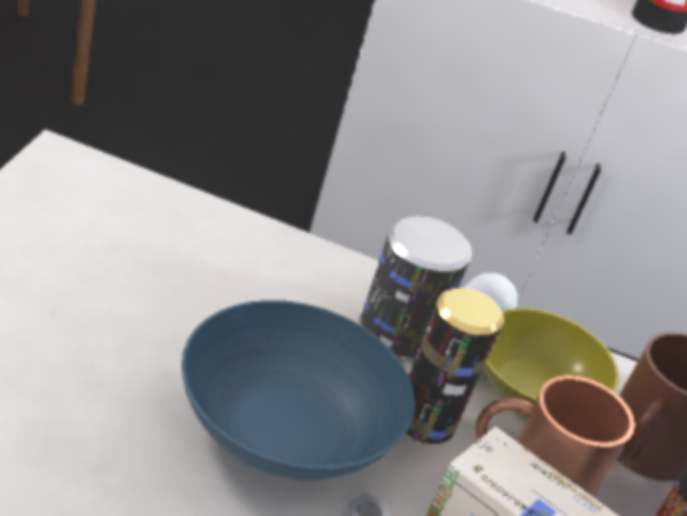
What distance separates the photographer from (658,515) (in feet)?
2.916

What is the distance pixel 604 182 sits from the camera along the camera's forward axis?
6.796 ft

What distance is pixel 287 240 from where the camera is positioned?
1.181m

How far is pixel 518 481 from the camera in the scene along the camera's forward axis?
2.939 ft

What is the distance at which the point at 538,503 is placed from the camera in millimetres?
883

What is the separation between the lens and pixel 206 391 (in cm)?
95.9

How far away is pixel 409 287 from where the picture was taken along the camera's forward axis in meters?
1.031

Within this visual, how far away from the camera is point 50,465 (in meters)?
0.883

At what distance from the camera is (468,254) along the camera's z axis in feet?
3.421
